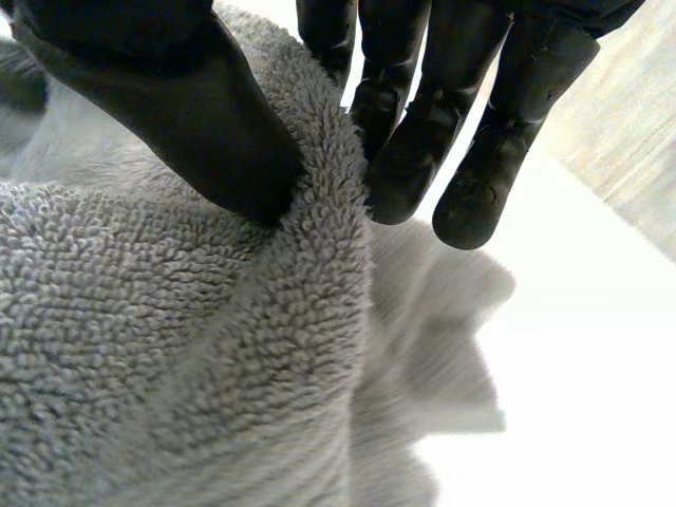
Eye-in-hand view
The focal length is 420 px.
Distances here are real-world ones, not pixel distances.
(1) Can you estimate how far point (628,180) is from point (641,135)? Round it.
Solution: approx. 6 cm
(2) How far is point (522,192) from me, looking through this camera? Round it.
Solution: approx. 48 cm
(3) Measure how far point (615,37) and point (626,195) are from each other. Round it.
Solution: approx. 20 cm
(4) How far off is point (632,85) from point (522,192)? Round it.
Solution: approx. 22 cm
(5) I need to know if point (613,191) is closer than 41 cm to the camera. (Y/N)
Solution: N
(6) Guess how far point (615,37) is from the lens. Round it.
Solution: approx. 53 cm
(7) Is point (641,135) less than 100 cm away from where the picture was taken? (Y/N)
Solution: Y
